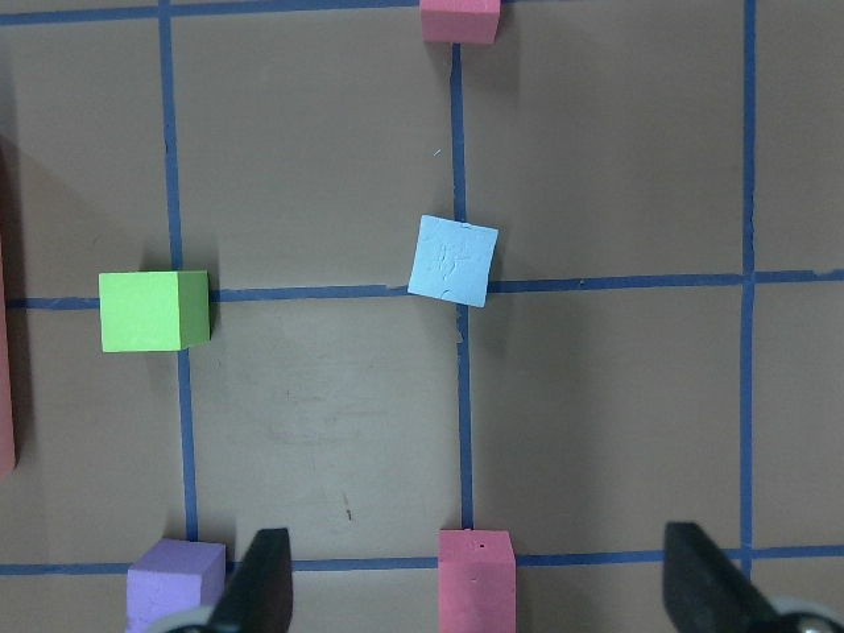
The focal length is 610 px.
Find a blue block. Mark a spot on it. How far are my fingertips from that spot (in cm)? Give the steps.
Where the fingertips would meet: pixel (472, 537), depth ~ 16.0 cm
Blue block: pixel (452, 260), depth ~ 46.1 cm
Ahead = object depth - fingertip depth = 46.1 - 16.0 = 30.1 cm
Right of the fingertips ~ 0.7 cm
Down from the fingertips ~ -10.0 cm
Distance = sqrt(ahead**2 + right**2 + down**2) = sqrt(30.1**2 + 0.7**2 + (-10.0)**2) = 31.7 cm
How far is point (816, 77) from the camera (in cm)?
50.2
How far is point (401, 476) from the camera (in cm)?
53.1
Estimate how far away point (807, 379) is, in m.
0.518
